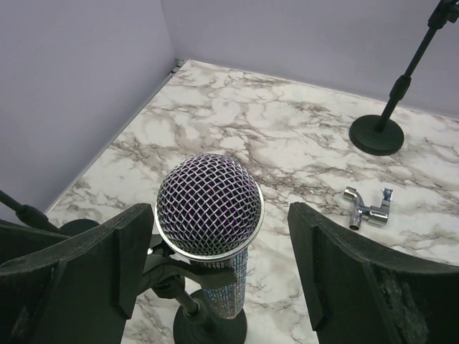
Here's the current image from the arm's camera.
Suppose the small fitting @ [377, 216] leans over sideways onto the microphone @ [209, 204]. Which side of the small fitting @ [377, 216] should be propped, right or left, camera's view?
Left.
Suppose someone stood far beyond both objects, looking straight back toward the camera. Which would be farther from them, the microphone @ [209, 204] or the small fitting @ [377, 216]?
The microphone.
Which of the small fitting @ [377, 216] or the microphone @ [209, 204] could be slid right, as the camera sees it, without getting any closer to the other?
The small fitting.
